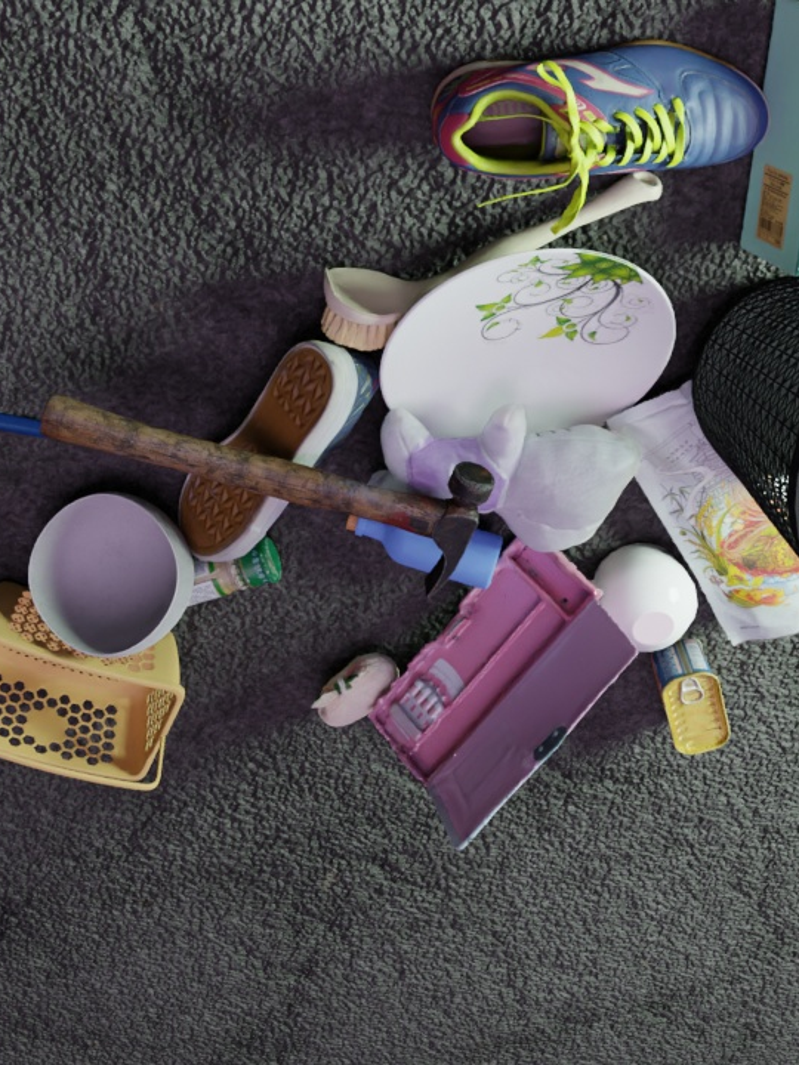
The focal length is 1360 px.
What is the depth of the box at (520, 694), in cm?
115.9
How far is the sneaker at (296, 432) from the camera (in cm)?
108.3
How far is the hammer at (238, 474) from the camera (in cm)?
101.5
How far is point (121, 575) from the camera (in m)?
1.09
